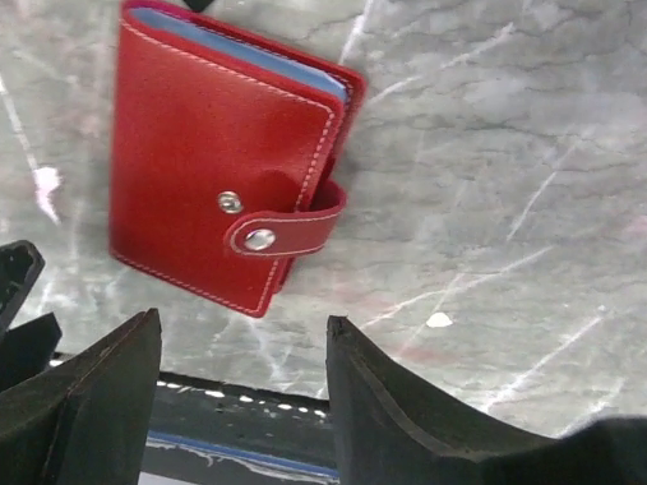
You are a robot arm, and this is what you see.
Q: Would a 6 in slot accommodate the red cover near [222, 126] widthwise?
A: Yes.
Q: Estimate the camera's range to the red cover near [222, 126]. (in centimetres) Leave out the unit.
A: 17.1
